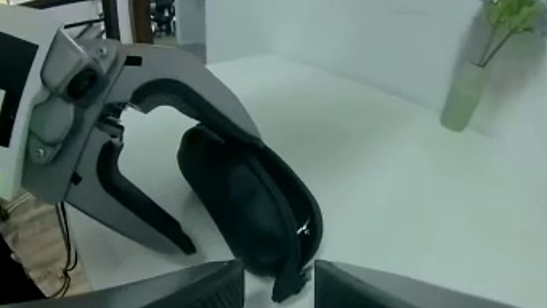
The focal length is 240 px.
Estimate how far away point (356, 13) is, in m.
0.511
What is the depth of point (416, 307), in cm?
6.3
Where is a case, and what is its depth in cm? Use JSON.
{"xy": [244, 198], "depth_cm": 15.8}
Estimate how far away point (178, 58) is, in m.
0.143
